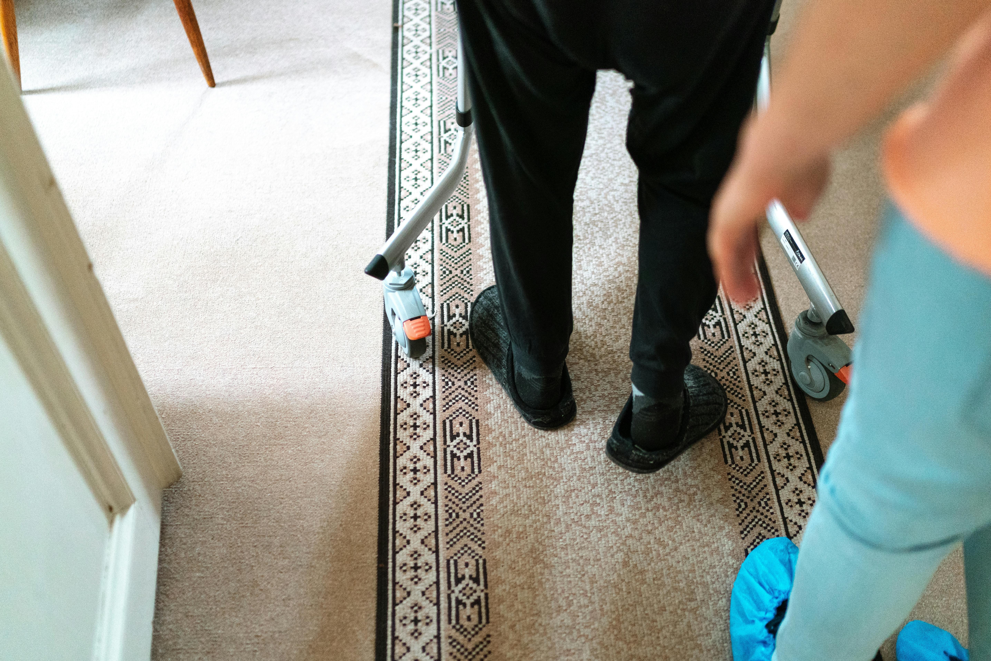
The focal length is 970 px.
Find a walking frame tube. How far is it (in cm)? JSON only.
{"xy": [797, 243], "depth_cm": 136.6}
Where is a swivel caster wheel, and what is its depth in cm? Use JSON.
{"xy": [406, 312], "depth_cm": 143.3}
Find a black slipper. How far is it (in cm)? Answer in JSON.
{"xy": [501, 362], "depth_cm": 145.9}
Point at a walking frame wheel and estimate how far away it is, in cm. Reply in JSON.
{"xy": [818, 359], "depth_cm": 140.4}
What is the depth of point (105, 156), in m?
1.77
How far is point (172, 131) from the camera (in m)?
1.82
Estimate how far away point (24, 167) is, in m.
0.99
